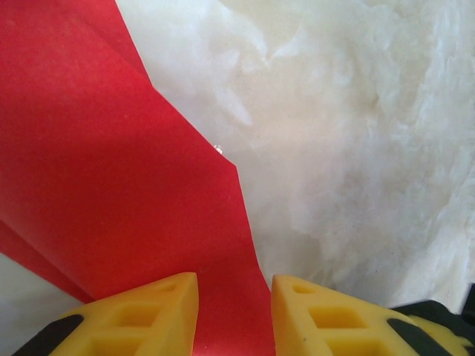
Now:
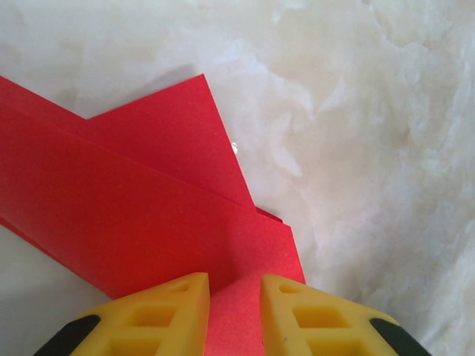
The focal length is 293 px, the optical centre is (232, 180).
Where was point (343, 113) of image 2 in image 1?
[302, 64]
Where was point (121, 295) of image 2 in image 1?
on the gripper
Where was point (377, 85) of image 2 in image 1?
[342, 42]
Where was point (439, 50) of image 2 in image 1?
[411, 19]
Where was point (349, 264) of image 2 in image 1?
[308, 235]
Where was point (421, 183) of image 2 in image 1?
[391, 158]
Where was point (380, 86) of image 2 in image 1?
[346, 43]
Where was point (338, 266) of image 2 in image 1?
[295, 236]
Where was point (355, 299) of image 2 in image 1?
[315, 276]
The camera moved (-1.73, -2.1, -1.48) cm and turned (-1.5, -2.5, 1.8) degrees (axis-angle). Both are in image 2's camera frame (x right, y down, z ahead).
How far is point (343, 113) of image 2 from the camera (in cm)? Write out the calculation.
Match in image 1: (302, 64)
Lens distortion: small
With the camera's turn undone = (302, 64) rotated by (1.5, 2.5, -1.8) degrees = (313, 51)
Parallax in y = 51 - 113 = -62 px
Pixels from centre = 51 - 180 = -129 px
Depth = (focal length × move down - pixels from centre × move ahead) / parallax = (293 × (-2.1) - (-129) × (-1.48)) / (-62) = (-615.3 - 190.92) / (-62) = -806.22 / (-62) = 13.0 cm
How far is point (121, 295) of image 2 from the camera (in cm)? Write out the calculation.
Match in image 1: it moves with the camera, so can't triangulate
Depth by eye ≈ 8.2 cm
